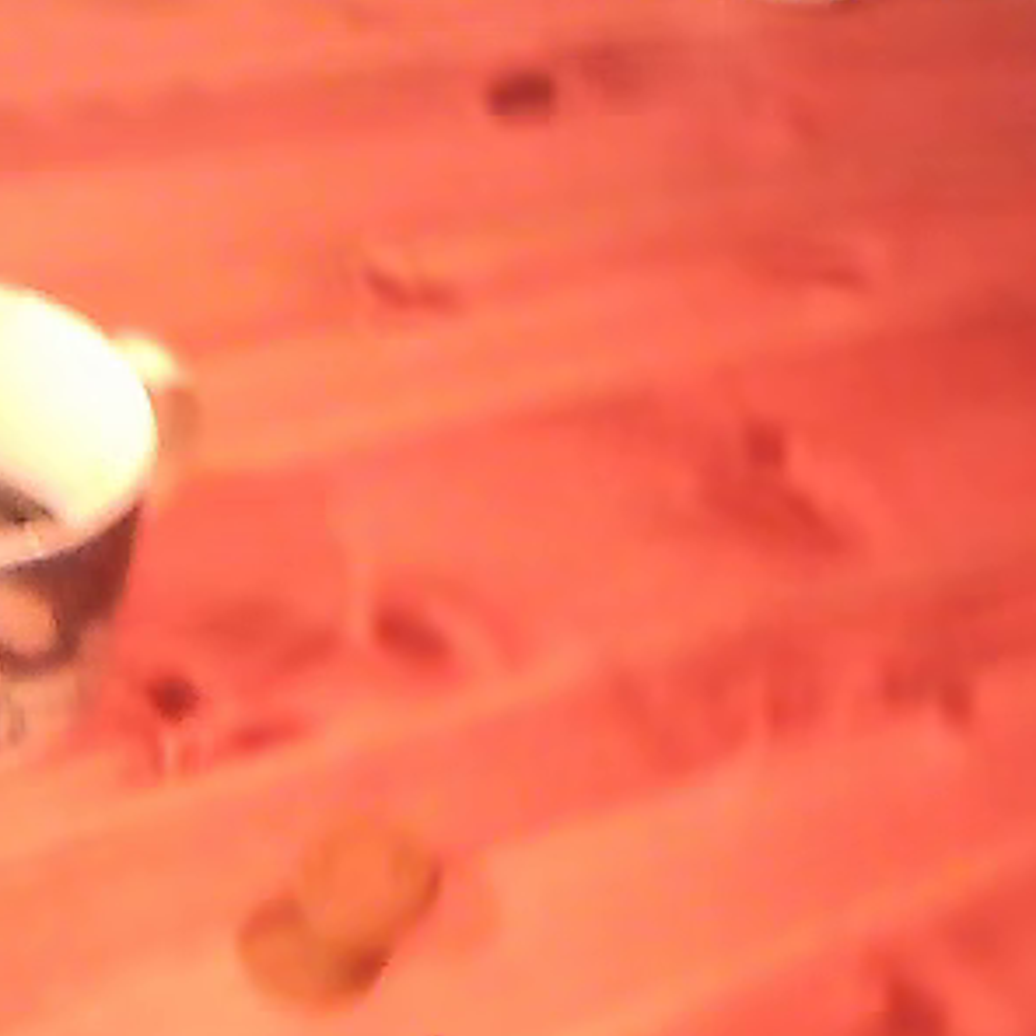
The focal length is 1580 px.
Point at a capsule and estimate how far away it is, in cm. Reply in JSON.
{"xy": [348, 897], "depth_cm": 31.9}
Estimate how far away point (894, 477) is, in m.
0.488
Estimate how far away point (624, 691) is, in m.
0.413
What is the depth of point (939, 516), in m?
0.479
